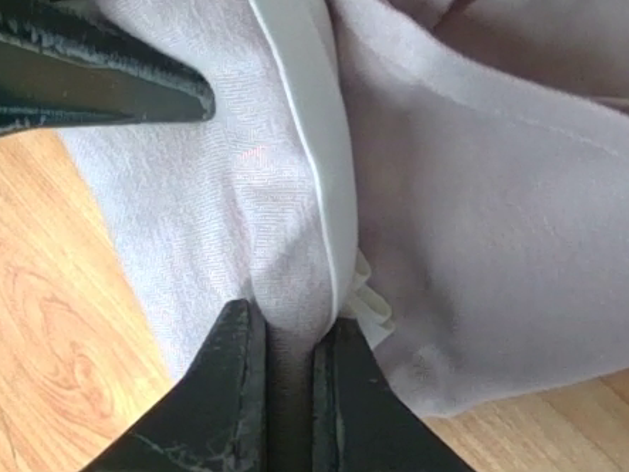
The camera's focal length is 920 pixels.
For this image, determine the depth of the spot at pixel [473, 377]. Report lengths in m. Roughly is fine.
Maybe 0.14m.

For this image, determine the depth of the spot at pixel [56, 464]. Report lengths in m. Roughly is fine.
Maybe 0.23m.

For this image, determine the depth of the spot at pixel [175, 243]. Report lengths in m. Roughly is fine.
Maybe 0.15m.

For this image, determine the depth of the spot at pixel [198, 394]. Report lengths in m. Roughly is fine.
Maybe 0.10m.

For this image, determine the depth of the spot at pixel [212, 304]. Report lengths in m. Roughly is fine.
Maybe 0.15m.

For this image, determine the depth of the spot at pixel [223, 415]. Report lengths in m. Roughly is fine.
Maybe 0.10m.

